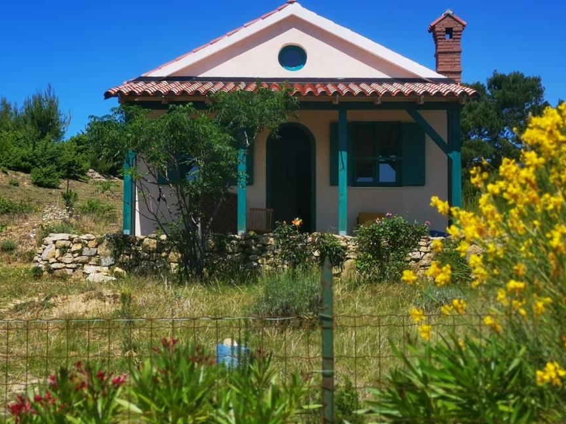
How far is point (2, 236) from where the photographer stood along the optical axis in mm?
14066

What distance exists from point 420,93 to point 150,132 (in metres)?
4.88

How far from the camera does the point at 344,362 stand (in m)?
5.86

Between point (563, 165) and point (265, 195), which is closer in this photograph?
point (563, 165)

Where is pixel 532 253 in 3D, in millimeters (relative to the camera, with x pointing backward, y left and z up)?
(-3143, -1196, -200)

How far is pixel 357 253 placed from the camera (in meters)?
10.8

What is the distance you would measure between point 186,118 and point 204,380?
22.0 feet

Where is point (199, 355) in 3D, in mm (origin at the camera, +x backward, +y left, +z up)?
(-3514, 446, -774)

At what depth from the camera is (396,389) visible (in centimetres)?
318

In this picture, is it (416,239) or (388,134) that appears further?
(388,134)

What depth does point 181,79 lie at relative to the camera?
12884 millimetres

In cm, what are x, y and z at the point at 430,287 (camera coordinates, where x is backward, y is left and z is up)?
(-713, -160, -82)

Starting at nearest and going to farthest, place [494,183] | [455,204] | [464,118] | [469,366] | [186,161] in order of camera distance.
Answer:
[469,366] < [494,183] < [186,161] < [455,204] < [464,118]

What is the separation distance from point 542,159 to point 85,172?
22.7 m

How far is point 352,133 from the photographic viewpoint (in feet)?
42.9

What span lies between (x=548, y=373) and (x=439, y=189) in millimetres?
10401

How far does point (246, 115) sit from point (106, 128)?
212 cm

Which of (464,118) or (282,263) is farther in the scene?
(464,118)

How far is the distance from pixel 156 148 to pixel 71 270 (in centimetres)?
328

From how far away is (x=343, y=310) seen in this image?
309 inches

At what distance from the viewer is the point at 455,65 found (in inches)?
543

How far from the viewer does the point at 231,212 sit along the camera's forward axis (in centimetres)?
1275

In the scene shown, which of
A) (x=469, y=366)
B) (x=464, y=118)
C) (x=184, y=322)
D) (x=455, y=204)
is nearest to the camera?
(x=469, y=366)
